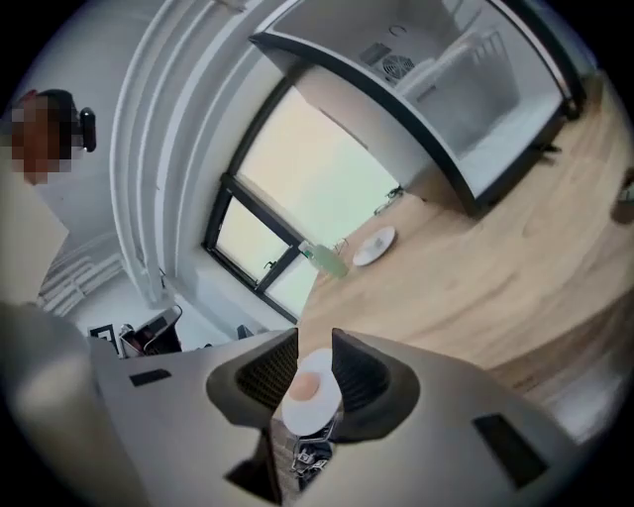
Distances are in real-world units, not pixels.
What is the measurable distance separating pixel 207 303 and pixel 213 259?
63.1cm

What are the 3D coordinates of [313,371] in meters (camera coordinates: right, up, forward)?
(-0.006, -0.208, 0.231)

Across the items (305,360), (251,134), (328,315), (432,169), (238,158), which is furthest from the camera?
(238,158)

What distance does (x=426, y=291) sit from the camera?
0.184m

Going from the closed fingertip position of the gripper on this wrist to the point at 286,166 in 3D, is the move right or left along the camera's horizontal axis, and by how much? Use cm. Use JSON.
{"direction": "left", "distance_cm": 21.1}

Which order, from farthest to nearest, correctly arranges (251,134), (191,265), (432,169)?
(191,265), (251,134), (432,169)

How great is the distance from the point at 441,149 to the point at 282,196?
1.114m

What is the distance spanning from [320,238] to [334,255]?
771 millimetres

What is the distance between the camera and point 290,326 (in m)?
1.664

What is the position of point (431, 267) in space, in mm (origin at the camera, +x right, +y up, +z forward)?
(181, -19, 203)

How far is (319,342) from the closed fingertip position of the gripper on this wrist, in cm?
23.8

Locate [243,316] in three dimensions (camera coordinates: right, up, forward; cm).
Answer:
(-81.2, -66.6, 149.6)

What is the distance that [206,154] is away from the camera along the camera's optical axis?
29.46 inches

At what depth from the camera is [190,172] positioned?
0.834 m

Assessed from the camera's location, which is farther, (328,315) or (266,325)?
(266,325)

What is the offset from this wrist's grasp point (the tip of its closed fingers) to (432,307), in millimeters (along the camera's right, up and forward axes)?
(154, -13, 52)

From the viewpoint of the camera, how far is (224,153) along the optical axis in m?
0.880

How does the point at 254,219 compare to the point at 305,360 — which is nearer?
the point at 305,360

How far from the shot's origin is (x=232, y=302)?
1.417 m

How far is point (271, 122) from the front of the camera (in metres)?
0.842

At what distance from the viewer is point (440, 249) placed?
0.210 metres

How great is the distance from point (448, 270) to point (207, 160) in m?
1.315

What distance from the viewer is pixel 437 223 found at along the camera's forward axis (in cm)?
25.6

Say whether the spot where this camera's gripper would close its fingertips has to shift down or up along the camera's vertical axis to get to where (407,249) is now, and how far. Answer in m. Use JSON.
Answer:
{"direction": "up", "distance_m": 0.068}

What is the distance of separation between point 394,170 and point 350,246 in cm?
33.4

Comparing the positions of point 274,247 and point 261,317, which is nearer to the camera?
point 274,247

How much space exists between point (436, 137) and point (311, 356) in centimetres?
40.2
